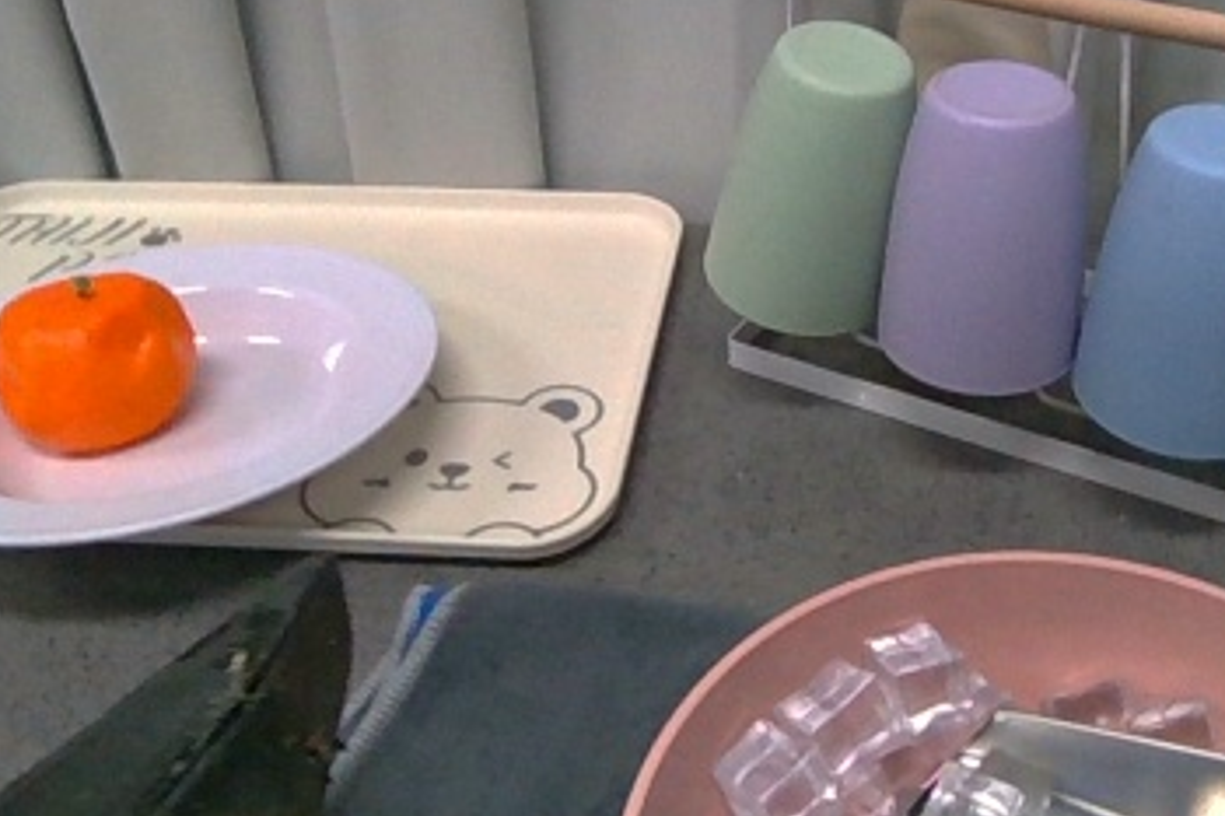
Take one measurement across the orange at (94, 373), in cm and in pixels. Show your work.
Real size: about 6.9 cm
Edge pixels: (76, 279), (110, 451)
Size in pixels = sqrt((110 - 76)^2 + (451 - 279)^2) = 175 px
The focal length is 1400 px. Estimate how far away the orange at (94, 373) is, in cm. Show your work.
Distance = focal length * real size / size in pixels = 1400 * 6.9 / 175 = 55.2 cm
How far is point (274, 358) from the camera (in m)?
0.626
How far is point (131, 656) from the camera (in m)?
0.483
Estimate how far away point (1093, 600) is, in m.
0.372
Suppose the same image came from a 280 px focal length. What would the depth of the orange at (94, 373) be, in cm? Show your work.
Distance = focal length * real size / size in pixels = 280 * 6.9 / 175 = 11.0 cm
